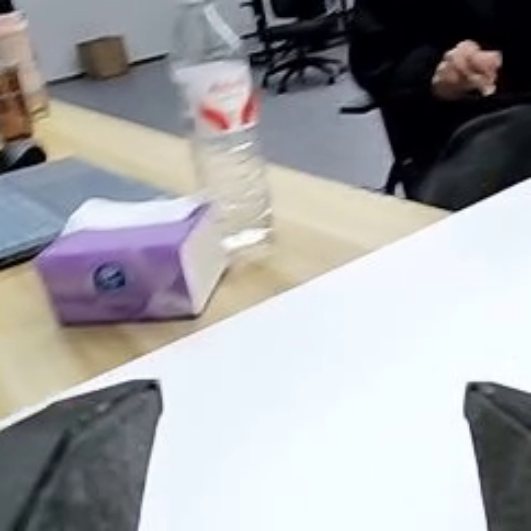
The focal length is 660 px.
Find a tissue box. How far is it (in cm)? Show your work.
Pixel: (150, 273)
Edge pixels: (127, 227), (135, 318)
Size in pixels = √((135 − 127)² + (318 − 227)²) = 91 px
Actual size ≈ 6.9 cm
Distance from the camera = focal length × actual size / size in pixels = 660 × 6.9 / 91 = 50.0 cm
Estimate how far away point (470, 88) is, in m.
0.949
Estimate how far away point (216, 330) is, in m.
0.452
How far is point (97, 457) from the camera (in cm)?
7.8
